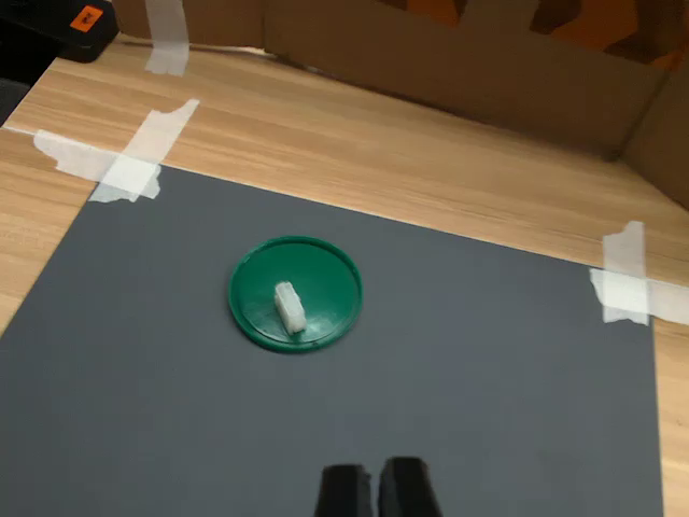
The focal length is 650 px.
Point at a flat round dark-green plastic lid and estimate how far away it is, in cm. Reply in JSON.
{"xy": [328, 264], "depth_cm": 45.2}
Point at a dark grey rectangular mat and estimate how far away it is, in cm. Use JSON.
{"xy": [484, 377], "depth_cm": 41.5}
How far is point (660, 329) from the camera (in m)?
0.447
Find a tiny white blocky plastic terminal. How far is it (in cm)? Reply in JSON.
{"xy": [289, 305], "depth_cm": 40.6}
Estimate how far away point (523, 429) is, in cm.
39.6
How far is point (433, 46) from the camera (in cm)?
51.5
